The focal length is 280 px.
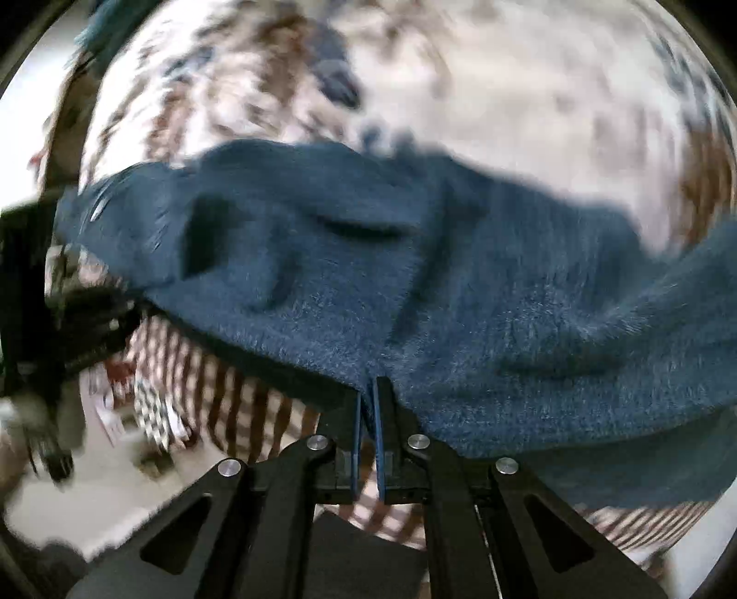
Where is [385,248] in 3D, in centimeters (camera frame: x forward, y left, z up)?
(13.1, -0.9, 3.1)

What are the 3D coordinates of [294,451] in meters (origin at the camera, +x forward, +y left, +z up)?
(0.073, 0.020, -0.039)

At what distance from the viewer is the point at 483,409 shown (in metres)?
0.113

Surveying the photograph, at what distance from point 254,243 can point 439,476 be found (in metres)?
0.145

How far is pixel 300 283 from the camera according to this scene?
0.142 metres

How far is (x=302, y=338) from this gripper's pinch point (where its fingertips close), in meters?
0.041

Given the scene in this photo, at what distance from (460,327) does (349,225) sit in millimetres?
71

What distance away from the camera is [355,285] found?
0.134m

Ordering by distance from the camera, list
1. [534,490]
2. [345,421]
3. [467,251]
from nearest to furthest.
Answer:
[534,490] → [345,421] → [467,251]

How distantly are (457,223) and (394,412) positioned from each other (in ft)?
0.280

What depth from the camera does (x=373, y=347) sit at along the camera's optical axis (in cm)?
12.8

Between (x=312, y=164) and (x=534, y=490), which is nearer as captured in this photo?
(x=534, y=490)

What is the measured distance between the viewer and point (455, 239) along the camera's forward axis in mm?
121

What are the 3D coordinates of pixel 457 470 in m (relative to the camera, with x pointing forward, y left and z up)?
(0.062, -0.023, -0.039)

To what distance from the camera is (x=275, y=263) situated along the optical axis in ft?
0.475

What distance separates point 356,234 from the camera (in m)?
0.136

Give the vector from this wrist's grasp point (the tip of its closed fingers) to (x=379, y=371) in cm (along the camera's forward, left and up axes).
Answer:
(-0.5, -0.5, 1.2)

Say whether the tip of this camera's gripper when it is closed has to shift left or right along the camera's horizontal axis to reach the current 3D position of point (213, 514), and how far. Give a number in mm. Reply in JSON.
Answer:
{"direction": "left", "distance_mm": 36}

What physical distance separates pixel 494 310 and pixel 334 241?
0.083 metres

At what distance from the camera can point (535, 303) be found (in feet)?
0.356

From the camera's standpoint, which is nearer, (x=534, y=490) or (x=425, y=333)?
(x=534, y=490)

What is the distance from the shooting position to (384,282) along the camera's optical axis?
130 mm

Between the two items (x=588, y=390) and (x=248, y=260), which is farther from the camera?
(x=248, y=260)

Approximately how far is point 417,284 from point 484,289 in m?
0.031

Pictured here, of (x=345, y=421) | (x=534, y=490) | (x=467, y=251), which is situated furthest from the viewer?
(x=467, y=251)

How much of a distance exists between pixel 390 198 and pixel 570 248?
8.7cm
